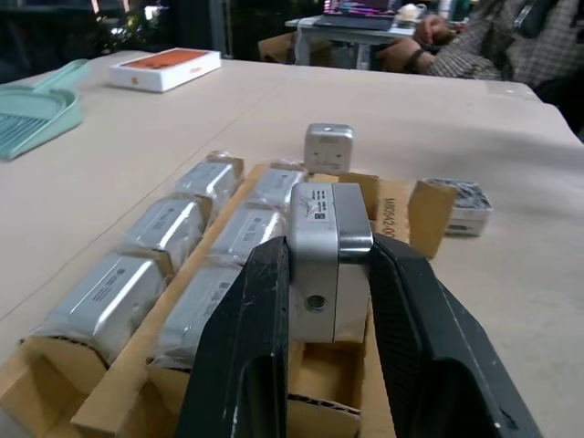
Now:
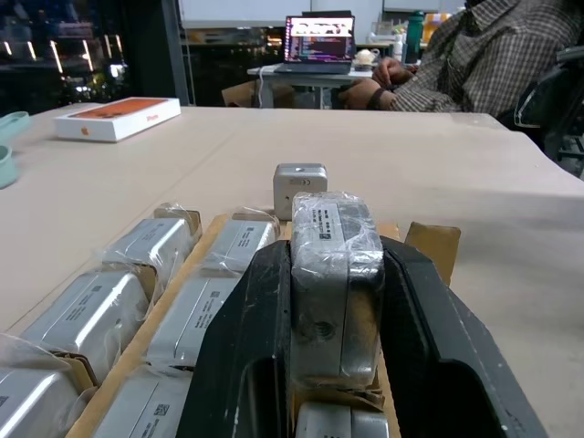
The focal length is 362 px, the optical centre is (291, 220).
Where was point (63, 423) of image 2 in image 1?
[155, 293]
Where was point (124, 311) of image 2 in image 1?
[190, 228]
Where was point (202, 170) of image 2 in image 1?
[241, 123]
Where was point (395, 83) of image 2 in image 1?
[436, 43]
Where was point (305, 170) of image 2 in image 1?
[333, 130]
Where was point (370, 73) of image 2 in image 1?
[411, 31]
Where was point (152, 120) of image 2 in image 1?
[196, 73]
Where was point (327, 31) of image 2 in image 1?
out of view
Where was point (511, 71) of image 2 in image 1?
[559, 37]
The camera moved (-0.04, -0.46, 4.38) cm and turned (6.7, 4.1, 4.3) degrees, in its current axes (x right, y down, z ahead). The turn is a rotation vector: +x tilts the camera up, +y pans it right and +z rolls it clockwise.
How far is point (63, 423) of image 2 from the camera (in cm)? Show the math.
Match in image 1: (155, 293)
Lens distortion: small
Without the rotation = (155, 293) rotated by (-6.7, -4.1, -4.3) degrees = (127, 353)
Parallax in y = 353 - 423 = -70 px
Pixels from centre = 353 - 220 = 133 px
Depth = (focal length × move down - pixels from centre × move ahead) / parallax = (362 × (-0.46) - 133 × 4.38) / (-70) = (-166.52 - 582.54) / (-70) = -749.06 / (-70) = 10.7 cm
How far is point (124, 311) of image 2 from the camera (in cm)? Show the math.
Match in image 1: (190, 228)
Lens distortion: small
Without the rotation = (190, 228) rotated by (-6.7, -4.1, -4.3) degrees = (163, 280)
Parallax in x = 163 - 124 = 39 px
Pixels from centre = 163 - 291 = -128 px
Depth = (focal length × move right - pixels from centre × move ahead) / parallax = (362 × (-0.04) - (-128) × 4.38) / 39 = (-14.48 - (-560.64)) / 39 = 546.16 / 39 = 14.0 cm
